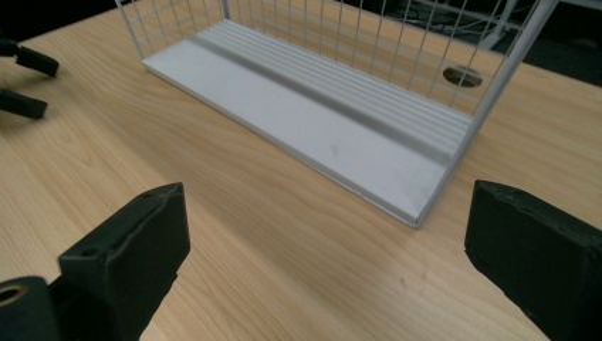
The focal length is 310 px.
The camera sees the spot at pixel (425,155) at a depth of 0.295 m.
The camera sees the spot at pixel (178,326) at a depth of 0.217 m.
The camera sees the spot at pixel (506,139) at a depth of 0.331 m.
